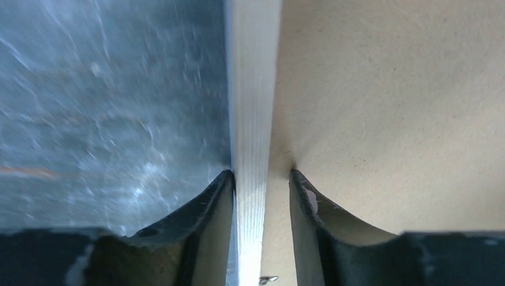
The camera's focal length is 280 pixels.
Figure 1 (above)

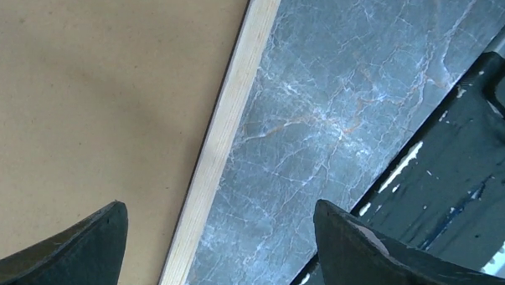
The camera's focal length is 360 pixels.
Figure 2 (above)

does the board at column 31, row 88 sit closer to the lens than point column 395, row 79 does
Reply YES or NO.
YES
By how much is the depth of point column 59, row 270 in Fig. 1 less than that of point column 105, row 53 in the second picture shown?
18.0 centimetres
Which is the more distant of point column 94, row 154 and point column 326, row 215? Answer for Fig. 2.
point column 94, row 154
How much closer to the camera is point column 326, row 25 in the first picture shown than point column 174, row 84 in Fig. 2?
11.5 centimetres
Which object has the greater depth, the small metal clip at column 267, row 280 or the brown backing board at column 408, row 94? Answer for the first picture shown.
the small metal clip
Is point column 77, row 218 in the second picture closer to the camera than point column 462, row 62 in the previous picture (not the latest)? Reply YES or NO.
NO
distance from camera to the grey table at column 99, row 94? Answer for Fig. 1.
11.5 centimetres
